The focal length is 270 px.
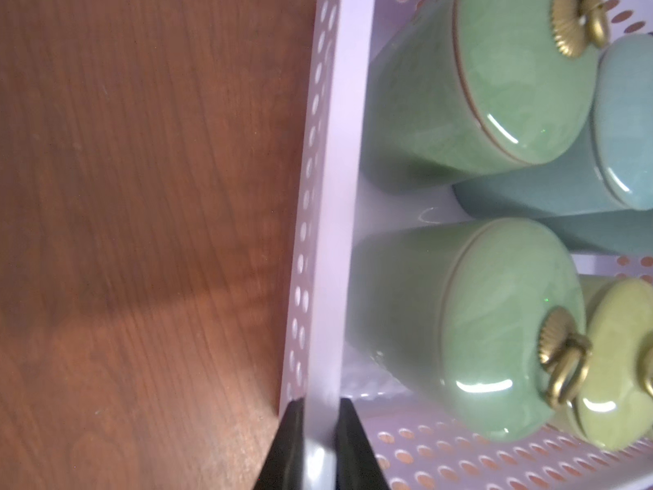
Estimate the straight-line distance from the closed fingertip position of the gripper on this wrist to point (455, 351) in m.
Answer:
0.048

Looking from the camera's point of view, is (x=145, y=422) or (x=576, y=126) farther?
(x=145, y=422)

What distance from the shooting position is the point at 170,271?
0.132 meters

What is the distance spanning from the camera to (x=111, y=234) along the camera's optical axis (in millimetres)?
123

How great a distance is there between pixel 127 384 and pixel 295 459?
0.352 feet

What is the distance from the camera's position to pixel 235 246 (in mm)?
144

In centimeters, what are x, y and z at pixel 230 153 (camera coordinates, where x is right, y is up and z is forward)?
(-5.1, 4.5, 14.3)

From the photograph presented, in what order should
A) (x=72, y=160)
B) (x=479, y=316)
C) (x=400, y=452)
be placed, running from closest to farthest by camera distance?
(x=479, y=316)
(x=72, y=160)
(x=400, y=452)

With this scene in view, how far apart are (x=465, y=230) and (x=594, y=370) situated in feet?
0.240

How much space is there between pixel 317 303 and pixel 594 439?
129 mm

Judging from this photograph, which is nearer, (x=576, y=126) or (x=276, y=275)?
(x=576, y=126)

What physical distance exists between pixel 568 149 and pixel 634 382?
92 mm

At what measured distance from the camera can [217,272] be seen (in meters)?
0.140

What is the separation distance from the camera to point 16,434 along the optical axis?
4.33 inches

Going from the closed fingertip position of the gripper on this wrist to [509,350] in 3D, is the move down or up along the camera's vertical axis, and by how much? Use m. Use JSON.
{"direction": "up", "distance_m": 0.020}

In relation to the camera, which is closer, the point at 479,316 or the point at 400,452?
the point at 479,316

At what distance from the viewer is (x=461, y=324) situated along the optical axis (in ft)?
0.295

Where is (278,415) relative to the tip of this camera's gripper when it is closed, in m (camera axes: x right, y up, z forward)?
(-0.025, -0.037, 0.057)

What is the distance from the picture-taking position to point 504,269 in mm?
93

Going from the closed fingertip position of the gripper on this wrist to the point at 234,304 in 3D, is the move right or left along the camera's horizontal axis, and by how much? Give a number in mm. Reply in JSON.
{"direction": "left", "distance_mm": 47}

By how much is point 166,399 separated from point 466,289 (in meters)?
0.143

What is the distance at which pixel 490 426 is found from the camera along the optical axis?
0.309 feet

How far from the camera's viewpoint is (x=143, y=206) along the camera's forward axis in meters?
0.128

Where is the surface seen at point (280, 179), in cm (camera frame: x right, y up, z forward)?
(-2.6, 3.4, 15.3)

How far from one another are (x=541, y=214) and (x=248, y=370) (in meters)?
0.171

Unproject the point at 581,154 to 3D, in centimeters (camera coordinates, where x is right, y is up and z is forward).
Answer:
(10.1, 3.3, 11.1)

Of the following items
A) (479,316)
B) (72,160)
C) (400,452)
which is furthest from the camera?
(400,452)
